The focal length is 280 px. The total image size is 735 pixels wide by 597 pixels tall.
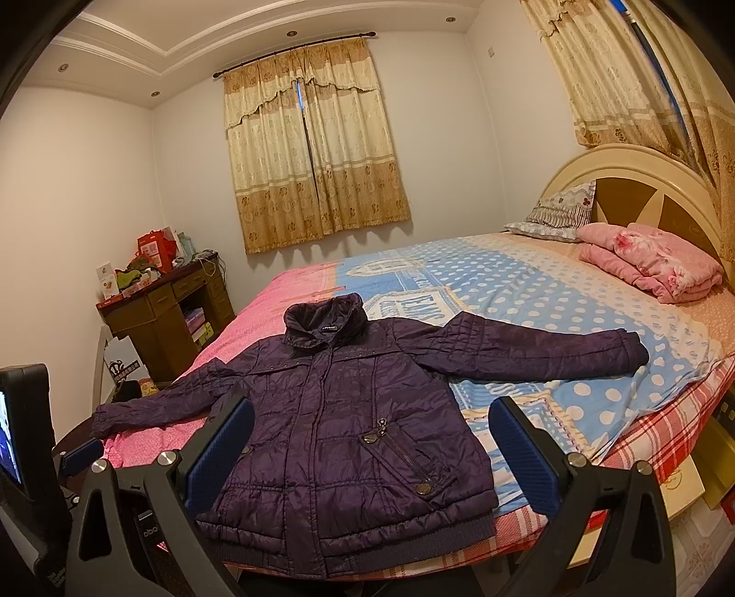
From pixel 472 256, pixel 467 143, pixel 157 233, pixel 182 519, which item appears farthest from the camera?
pixel 467 143

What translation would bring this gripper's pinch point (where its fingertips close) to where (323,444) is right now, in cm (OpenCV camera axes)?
(-5.7, 11.8, 18.6)

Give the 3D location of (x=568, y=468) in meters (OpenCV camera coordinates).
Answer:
(0.067, 0.052, 0.069)

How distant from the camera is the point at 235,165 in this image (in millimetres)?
2007

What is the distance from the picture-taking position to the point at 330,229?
7.490ft

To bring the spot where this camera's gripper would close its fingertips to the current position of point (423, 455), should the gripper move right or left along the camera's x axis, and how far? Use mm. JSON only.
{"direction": "right", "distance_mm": 57}

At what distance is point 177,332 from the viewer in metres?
1.594

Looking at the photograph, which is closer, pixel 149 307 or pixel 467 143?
pixel 149 307

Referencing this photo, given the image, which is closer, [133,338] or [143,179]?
[133,338]

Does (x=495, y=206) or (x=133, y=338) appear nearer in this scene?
(x=133, y=338)

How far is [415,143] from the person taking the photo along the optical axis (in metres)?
2.112

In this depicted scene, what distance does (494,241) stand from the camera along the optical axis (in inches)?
56.81

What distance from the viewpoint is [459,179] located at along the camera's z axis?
223.7 centimetres

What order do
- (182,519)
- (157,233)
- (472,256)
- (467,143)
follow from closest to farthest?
(182,519) → (472,256) → (157,233) → (467,143)

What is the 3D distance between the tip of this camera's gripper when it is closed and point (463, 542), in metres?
0.209

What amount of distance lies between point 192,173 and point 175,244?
0.694 meters

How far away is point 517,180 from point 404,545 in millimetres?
2574

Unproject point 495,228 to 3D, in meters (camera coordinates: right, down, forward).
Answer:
(1.166, -0.807, 2.411)

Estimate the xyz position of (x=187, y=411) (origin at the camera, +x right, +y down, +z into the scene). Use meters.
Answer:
(-0.319, 0.167, 0.406)

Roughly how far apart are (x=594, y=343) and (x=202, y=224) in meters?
2.786

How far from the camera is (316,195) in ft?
7.136

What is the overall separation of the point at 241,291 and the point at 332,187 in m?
1.246

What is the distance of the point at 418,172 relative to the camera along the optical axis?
220.9 centimetres

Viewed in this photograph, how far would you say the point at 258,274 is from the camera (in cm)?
243.1

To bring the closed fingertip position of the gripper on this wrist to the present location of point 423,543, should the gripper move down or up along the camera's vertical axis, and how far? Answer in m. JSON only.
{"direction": "down", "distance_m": 0.183}

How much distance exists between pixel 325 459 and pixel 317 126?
94.90 inches

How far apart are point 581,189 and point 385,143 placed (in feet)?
5.104
